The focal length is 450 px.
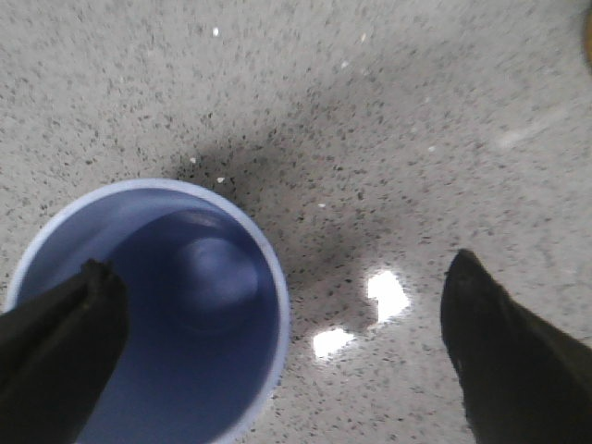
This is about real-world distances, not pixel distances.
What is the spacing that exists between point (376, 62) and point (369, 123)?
0.034m

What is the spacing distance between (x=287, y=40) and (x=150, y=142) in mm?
91

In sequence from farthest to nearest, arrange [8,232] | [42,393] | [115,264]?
[8,232]
[115,264]
[42,393]

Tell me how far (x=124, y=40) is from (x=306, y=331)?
0.180 meters

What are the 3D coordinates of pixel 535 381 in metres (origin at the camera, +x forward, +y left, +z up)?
(0.074, -0.039, -0.029)

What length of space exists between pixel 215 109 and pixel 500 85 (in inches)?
5.97

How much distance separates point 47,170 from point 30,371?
0.628 feet

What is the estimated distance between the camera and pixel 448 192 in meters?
0.235

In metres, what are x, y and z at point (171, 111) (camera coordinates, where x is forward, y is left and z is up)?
(0.239, 0.066, 0.047)

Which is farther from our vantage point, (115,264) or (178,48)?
(178,48)

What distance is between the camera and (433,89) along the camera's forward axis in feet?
0.793

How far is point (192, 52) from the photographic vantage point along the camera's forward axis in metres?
0.243

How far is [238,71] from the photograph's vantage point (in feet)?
0.795

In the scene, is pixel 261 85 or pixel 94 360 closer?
pixel 94 360

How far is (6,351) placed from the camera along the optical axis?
6.7 cm

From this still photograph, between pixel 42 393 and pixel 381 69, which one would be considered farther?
pixel 381 69

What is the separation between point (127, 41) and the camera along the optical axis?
0.244 meters

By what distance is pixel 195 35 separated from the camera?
0.245 meters

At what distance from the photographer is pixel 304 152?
23.8cm

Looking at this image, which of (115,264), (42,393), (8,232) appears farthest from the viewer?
(8,232)

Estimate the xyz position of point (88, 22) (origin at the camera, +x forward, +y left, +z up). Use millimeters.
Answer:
(245, 112, 96)

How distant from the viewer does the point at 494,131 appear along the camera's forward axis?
0.238 metres

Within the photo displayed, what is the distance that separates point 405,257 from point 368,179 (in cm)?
4.4
